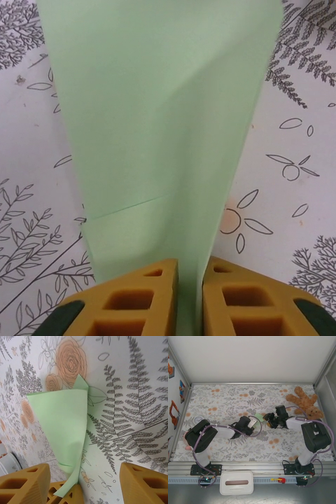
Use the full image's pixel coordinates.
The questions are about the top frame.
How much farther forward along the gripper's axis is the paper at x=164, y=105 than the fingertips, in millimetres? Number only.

44

